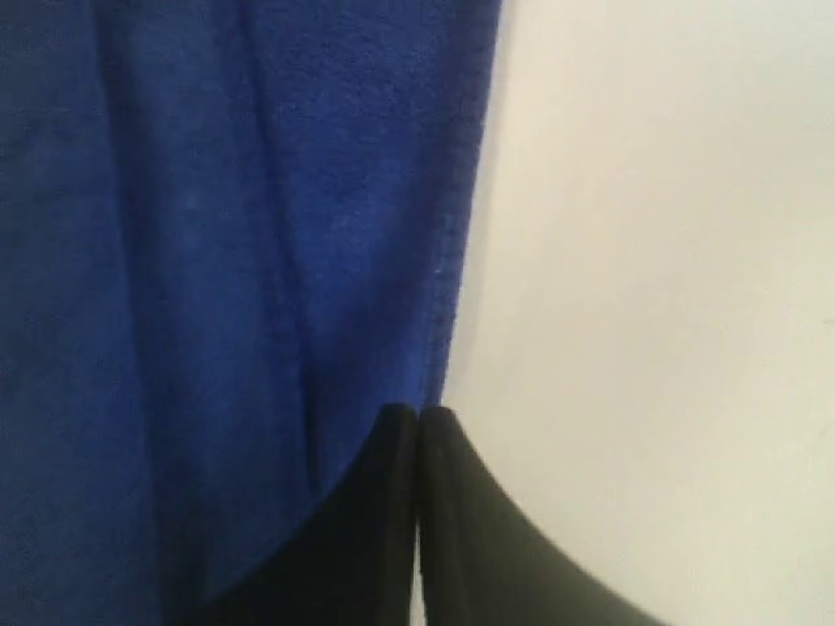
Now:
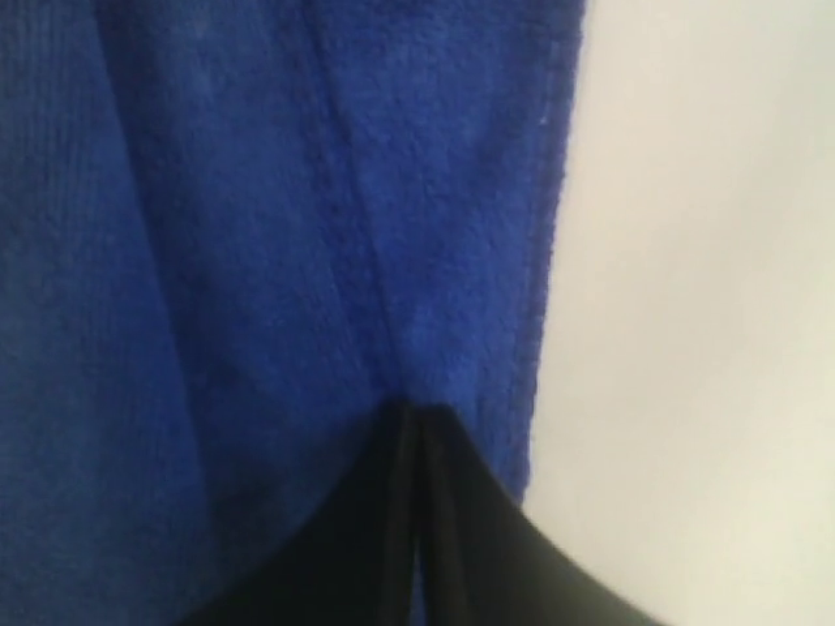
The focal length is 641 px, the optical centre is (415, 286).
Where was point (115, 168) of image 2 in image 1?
[121, 330]
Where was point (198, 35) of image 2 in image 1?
[195, 237]
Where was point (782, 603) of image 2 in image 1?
out of view
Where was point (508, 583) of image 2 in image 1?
on the gripper
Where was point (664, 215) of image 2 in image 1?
[541, 365]
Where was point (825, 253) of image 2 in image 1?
[663, 395]
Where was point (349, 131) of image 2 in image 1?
[302, 302]
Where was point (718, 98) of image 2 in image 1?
[576, 282]
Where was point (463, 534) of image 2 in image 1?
on the gripper
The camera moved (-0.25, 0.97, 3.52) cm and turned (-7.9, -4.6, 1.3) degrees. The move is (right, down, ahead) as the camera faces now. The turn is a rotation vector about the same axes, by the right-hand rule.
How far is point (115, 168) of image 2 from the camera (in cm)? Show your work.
In image 1: (121, 330)
Lens distortion: small
Corrected for the turn = (121, 330) rotated by (7.9, 4.6, -1.3) degrees = (181, 247)
Parallax in y = 247 - 168 = 79 px
Pixels from centre = 247 - 286 = -39 px
Depth = (focal length × move down - pixels from centre × move ahead) / parallax = (641 × 0.97 - (-39) × 3.52) / 79 = (621.77 - (-137.28)) / 79 = 759.05 / 79 = 9.6 cm
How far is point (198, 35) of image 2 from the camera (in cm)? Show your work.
In image 1: (195, 237)
Lens distortion: small
Corrected for the turn = (195, 237) rotated by (7.9, 4.6, -1.3) degrees = (245, 153)
Parallax in y = 153 - 35 = 118 px
Pixels from centre = 153 - 286 = -133 px
Depth = (focal length × move down - pixels from centre × move ahead) / parallax = (641 × 0.97 - (-133) × 3.52) / 118 = (621.77 - (-468.16)) / 118 = 1089.93 / 118 = 9.2 cm
